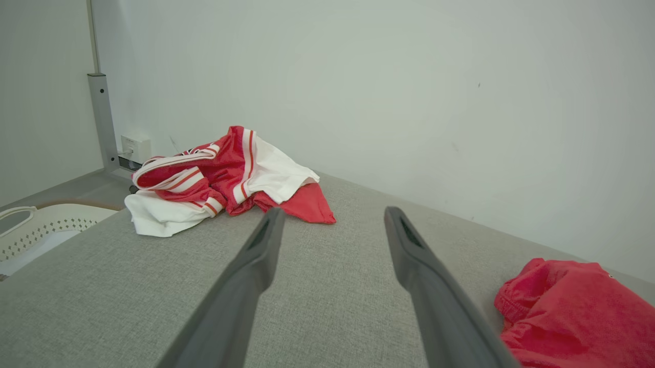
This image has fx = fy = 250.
**Of the spot at (59, 271) and the spot at (281, 120), which sits deeper in the scene?**
The spot at (281, 120).

